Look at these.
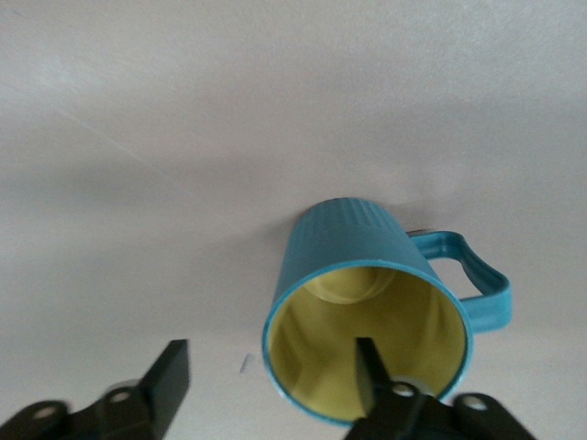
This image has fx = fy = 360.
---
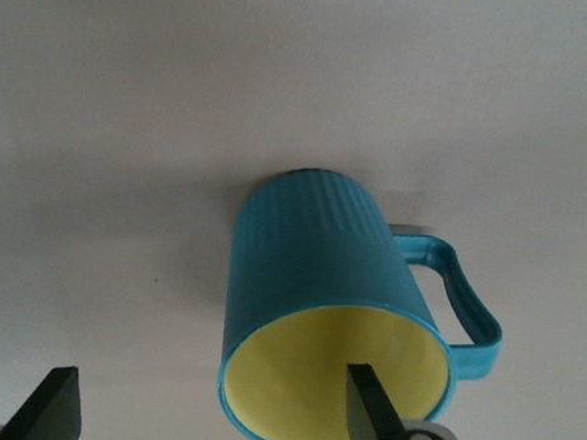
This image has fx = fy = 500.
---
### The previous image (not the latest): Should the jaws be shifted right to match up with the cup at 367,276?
Yep

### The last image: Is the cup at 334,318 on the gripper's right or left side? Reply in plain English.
right

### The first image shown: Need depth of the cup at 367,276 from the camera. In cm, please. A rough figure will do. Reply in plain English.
About 22 cm from the camera.

